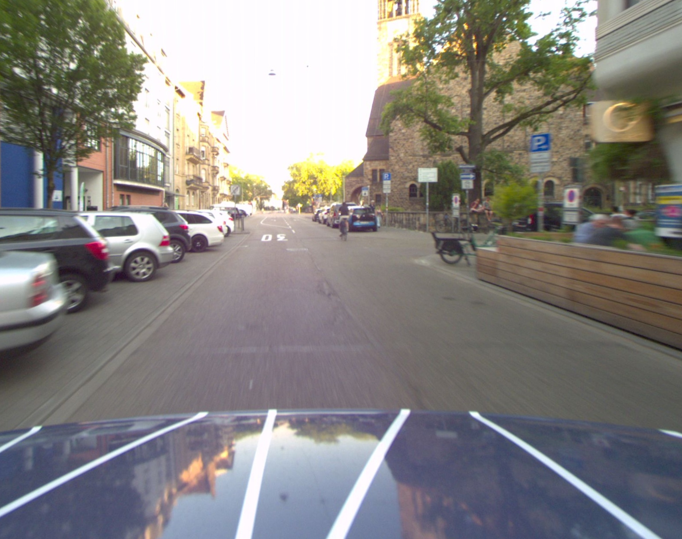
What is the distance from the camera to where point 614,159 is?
392 inches

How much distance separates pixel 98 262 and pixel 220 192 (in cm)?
6953

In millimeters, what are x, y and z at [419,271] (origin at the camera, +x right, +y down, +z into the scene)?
(1755, -9, 10186)

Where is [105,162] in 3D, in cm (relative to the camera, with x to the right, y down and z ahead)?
(-1635, -723, 2386)

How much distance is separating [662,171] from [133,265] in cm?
1105

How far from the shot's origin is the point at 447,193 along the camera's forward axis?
37.8 metres

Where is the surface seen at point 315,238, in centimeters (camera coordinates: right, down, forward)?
(-160, -167, 2062)

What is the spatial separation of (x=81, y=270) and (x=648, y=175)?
11040 millimetres

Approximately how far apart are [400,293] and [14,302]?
6.08 meters

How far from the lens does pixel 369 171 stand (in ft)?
145

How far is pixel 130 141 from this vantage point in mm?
26405

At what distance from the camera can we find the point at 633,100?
30.5ft

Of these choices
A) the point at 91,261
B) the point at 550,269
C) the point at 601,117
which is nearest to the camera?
the point at 91,261

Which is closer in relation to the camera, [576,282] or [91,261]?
[91,261]

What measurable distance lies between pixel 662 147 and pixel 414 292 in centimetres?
606

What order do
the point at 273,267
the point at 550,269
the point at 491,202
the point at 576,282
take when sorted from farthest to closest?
the point at 273,267 → the point at 491,202 → the point at 550,269 → the point at 576,282

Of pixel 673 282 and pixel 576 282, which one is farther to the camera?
pixel 576 282

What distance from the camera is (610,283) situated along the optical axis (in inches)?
208

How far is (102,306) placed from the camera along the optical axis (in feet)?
20.2

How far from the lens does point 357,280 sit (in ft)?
29.1

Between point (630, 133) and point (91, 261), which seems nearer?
point (91, 261)

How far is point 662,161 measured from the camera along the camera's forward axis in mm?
9020

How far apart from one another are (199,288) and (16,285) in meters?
5.00
